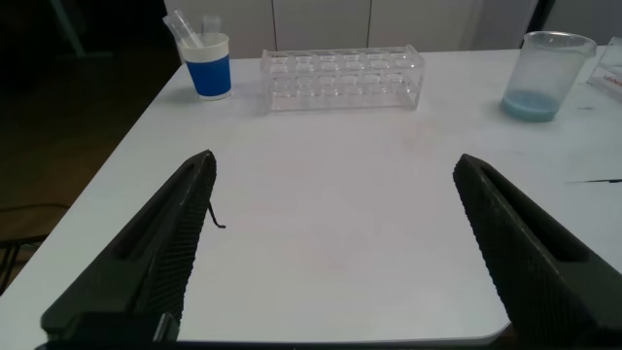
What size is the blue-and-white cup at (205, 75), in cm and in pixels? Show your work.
True size ≈ 10.4 cm
Edges: (203, 35), (207, 99)
Apparent size = √((207 − 203)² + (99 − 35)²) = 64 px
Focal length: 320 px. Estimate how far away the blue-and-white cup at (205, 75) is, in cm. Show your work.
Depth = focal length × true size ÷ apparent size = 320 × 10.4 ÷ 64 = 52.0 cm
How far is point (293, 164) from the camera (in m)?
0.390
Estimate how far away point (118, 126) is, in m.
1.987
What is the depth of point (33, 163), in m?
1.717
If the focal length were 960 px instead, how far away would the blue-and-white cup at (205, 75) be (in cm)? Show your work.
Depth = focal length × true size ÷ apparent size = 960 × 10.4 ÷ 64 = 156.0 cm
